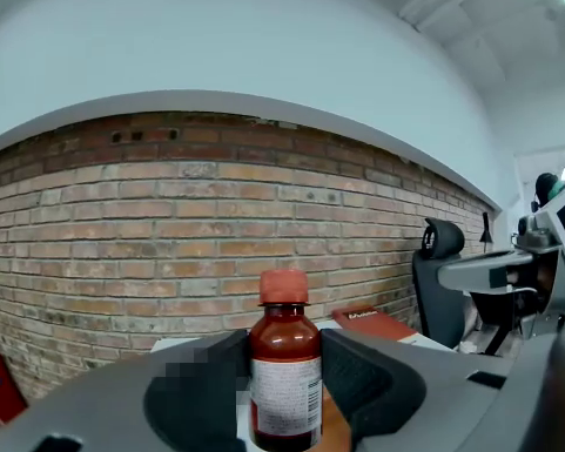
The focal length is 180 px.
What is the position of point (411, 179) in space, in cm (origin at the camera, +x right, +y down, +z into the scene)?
(63.6, -24.6, 76.4)

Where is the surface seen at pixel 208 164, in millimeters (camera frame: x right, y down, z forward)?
(-214, -181, 489)

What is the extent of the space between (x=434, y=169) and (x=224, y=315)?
1157 millimetres

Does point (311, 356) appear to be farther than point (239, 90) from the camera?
No

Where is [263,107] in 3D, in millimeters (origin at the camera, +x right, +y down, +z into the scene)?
(-51, -330, 449)

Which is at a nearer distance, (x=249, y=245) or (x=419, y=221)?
(x=249, y=245)

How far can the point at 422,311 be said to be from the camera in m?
0.498

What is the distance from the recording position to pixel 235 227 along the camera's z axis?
503mm

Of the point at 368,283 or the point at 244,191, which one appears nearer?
the point at 244,191

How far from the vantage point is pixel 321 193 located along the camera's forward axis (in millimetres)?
596

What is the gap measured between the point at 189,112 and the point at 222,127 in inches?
4.65

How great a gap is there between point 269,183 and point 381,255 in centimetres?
52.8

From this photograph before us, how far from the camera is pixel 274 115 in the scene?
0.490 meters

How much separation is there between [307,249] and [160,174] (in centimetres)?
50.1

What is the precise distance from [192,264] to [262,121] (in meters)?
0.496

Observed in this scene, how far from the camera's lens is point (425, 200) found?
799 millimetres

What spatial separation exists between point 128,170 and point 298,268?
60.0 centimetres

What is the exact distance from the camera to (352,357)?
0.194 feet

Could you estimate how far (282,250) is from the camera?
21.38 inches

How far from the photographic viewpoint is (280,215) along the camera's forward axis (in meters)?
0.548

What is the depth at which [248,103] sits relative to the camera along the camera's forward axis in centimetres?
43.2

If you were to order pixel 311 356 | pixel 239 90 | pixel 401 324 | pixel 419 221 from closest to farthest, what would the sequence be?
pixel 311 356
pixel 239 90
pixel 401 324
pixel 419 221

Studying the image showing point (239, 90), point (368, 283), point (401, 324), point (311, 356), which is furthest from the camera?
point (368, 283)
